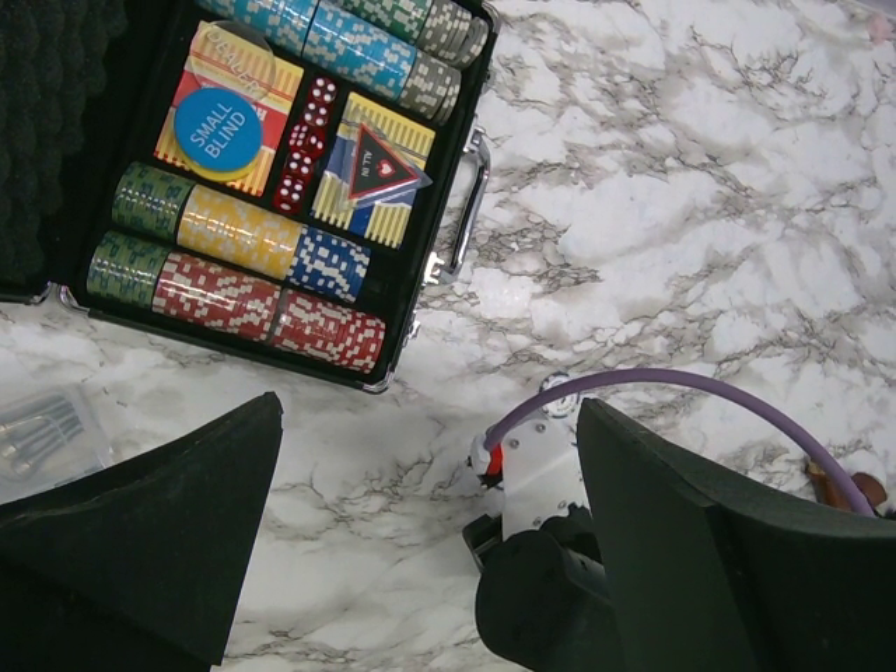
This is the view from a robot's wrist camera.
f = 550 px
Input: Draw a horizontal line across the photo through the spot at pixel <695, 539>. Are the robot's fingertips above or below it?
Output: Above
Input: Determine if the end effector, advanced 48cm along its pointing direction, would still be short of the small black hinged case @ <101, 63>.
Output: No
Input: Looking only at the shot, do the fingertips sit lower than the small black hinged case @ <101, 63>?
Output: Yes
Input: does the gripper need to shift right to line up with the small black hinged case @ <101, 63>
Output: No
